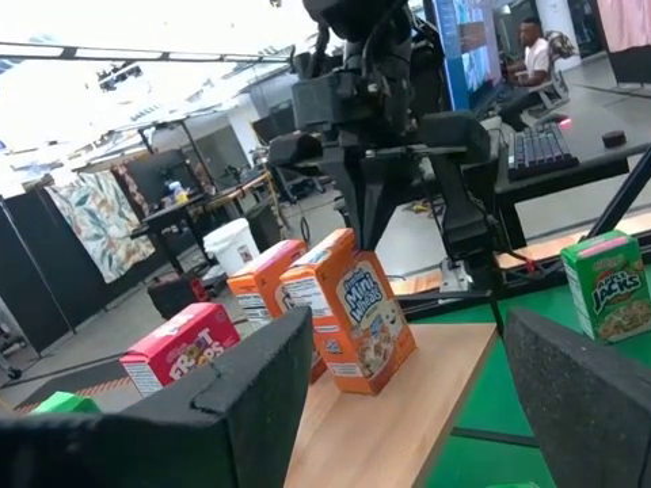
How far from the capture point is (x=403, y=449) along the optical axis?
293mm

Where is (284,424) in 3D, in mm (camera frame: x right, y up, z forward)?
(-8, -34, 84)

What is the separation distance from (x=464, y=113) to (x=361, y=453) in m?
0.251

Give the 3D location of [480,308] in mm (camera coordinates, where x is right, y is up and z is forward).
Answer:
(250, -103, 682)

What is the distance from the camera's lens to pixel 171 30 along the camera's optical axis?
472.8cm

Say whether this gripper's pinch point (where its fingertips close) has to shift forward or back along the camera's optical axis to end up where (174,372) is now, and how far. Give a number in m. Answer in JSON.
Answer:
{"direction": "forward", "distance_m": 0.213}

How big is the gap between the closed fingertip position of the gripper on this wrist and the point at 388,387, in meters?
0.276

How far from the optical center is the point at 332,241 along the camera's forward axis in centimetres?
36.7

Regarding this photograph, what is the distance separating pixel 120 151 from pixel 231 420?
5763 mm

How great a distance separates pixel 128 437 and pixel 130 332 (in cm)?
456.3

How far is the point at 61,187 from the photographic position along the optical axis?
16.660 feet

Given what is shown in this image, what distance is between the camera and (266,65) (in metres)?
5.232

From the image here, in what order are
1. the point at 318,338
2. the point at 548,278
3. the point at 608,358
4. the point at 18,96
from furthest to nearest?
the point at 18,96 → the point at 548,278 → the point at 318,338 → the point at 608,358

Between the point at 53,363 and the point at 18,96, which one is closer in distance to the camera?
the point at 53,363

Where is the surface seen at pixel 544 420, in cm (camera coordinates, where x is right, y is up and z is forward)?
(4.3, -3.5, 8.2)

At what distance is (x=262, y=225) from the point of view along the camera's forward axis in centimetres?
443.8

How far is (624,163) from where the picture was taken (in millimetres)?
905

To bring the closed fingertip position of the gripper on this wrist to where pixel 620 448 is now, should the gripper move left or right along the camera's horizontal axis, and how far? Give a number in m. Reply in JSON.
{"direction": "right", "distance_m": 0.022}

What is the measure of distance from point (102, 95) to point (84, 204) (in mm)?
1209

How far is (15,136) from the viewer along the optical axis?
16.114 feet

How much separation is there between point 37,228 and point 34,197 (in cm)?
33.7

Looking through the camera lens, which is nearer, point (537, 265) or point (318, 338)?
point (318, 338)

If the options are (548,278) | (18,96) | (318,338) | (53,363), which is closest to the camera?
(318,338)

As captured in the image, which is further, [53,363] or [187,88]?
[187,88]

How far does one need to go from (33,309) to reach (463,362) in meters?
5.350

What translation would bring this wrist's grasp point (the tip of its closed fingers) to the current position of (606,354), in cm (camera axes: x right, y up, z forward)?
(2.9, 0.0, -3.5)

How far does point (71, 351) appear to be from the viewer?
4.403 m
